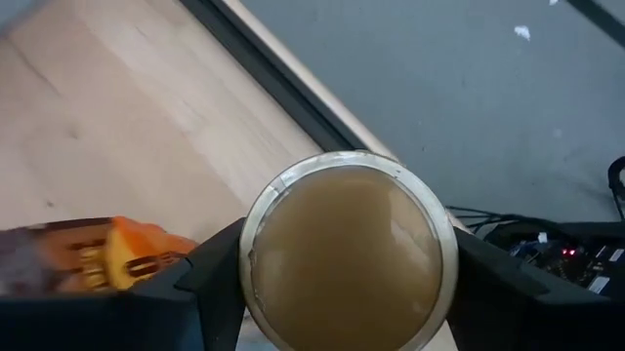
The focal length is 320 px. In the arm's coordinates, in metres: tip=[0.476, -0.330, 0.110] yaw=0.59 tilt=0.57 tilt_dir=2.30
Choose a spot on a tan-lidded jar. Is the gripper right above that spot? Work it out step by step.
Tan-lidded jar: at (347, 254)
Going straight down, the gripper lands at: (344, 231)
Gap right in the image ≈ 0.000 m
Gap up in the image ≈ -0.007 m
Image right, in the arm's axes = (cos(yaw), sin(yaw)) = (cos(0.59), sin(0.59)) = (0.831, 0.556)
Image up, in the arm's axes = (-sin(yaw), cos(yaw)) = (-0.556, 0.831)
Move = gap right × image right + gap up × image up = 0.000 × (0.831, 0.556) + (-0.007) × (-0.556, 0.831) = (0.004, -0.006) m
Goal = tip + move = (0.476, -0.330) + (0.004, -0.006) = (0.480, -0.336) m
Length of the move = √(0.004² + (-0.006)²) = 0.007 m
Lined up (within 0.02 m)? 0.007 < 0.02, so yes
